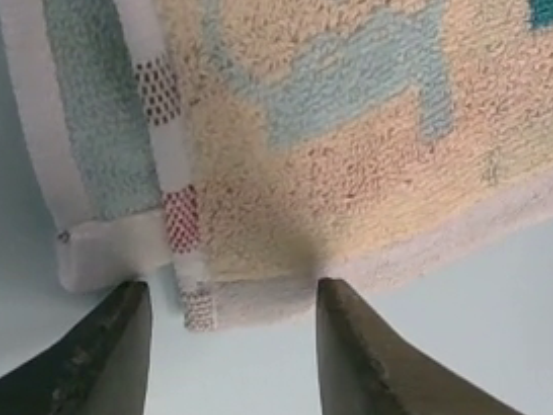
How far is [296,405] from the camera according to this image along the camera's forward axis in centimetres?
20.1

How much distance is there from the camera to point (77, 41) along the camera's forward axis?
0.114 m

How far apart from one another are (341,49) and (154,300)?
5.9cm

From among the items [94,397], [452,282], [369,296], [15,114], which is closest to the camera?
[94,397]

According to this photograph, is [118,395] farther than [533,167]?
No

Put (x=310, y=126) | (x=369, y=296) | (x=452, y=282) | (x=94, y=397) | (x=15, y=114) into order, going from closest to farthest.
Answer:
(x=94, y=397) → (x=15, y=114) → (x=310, y=126) → (x=369, y=296) → (x=452, y=282)

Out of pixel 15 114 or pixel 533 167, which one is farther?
pixel 533 167

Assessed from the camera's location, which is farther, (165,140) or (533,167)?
(533,167)

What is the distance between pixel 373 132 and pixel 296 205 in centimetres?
2.0

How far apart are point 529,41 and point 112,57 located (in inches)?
3.56

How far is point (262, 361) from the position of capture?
0.184 meters

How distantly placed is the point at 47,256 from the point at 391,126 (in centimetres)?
6.9

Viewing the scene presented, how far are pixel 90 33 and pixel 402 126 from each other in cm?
6.8

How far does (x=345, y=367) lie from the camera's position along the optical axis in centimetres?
10.8

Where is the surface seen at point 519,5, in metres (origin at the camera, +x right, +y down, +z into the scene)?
(0.048, -0.040, 0.158)

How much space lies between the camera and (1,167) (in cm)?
12.3

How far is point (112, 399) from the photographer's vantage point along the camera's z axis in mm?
104

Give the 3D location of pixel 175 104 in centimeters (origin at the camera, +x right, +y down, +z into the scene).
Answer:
(-1.7, -1.7, 12.7)

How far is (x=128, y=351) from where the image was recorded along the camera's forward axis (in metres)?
0.118

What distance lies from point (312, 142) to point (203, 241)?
27 mm

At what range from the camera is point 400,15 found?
142 mm

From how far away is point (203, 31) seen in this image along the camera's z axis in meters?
0.123

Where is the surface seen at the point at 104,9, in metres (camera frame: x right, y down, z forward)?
(-0.025, -0.029, 0.114)
